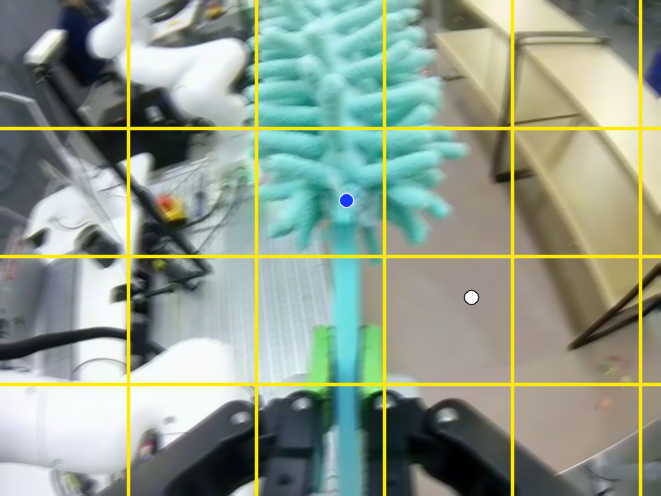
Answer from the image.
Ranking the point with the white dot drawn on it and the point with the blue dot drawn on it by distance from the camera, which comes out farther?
The point with the white dot drawn on it
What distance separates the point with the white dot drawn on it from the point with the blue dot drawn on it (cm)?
Approximately 59.3 cm
